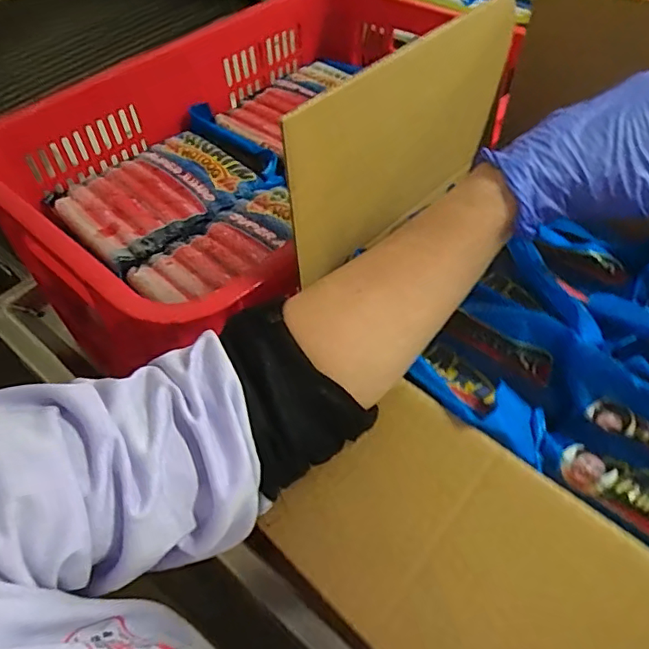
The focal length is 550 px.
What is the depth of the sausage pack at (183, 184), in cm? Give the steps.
Edge pixels: (82, 244), (246, 139)
Real span ≈ 21.3 cm
Span in the image = √((246 - 82)² + (244 - 139)²) = 195 px
Depth = focal length × real span / span in the image = 550 × 21.3 / 195 = 60.1 cm
